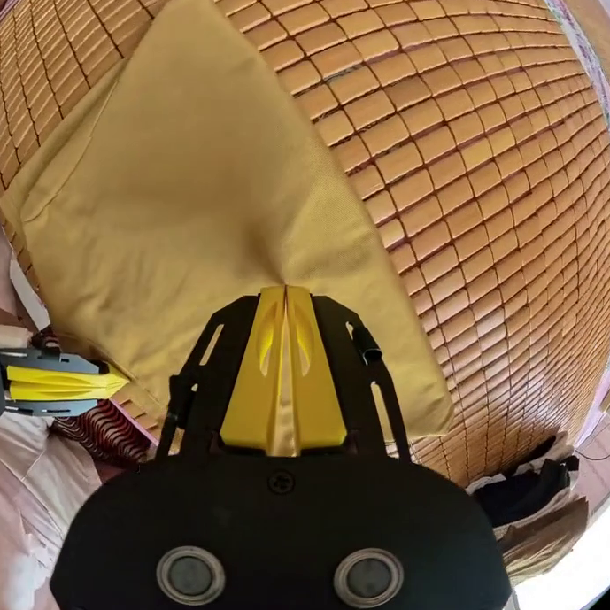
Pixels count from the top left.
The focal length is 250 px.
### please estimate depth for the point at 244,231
6.3 inches

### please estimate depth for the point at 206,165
5.6 inches

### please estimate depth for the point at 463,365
8.5 inches

